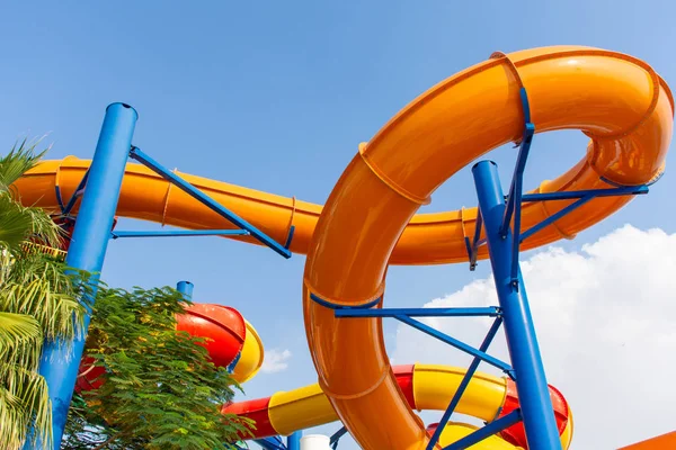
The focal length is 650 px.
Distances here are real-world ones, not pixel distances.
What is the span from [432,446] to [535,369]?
2083 millimetres

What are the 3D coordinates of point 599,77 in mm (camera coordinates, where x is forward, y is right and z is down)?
(6367, 2585, -1462)

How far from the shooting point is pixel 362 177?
6605mm

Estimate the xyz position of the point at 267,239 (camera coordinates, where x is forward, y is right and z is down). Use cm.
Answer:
(805, -88, 18)

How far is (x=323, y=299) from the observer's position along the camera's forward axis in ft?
23.4

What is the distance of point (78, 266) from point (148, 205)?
8.74 feet

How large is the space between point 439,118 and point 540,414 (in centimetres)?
303

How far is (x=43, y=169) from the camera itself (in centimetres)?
854

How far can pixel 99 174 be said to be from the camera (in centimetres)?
654

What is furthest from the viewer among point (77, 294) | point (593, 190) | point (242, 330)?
point (242, 330)

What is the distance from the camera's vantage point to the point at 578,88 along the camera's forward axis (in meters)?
6.31

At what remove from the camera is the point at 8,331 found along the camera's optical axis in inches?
175

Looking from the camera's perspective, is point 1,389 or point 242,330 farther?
point 242,330

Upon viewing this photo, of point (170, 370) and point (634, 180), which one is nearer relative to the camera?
point (170, 370)

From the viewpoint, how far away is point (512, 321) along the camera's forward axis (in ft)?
22.2

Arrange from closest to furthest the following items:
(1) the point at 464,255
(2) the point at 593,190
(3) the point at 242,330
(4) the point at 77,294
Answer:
(4) the point at 77,294 < (2) the point at 593,190 < (1) the point at 464,255 < (3) the point at 242,330

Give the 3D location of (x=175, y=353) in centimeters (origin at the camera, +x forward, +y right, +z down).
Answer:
(625, -158, 125)

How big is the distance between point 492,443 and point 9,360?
7294mm

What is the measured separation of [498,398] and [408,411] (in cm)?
318

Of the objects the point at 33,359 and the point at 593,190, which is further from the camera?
the point at 593,190

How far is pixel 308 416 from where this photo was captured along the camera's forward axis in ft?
38.3

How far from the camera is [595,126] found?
6.71m

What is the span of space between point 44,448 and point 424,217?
19.7 feet
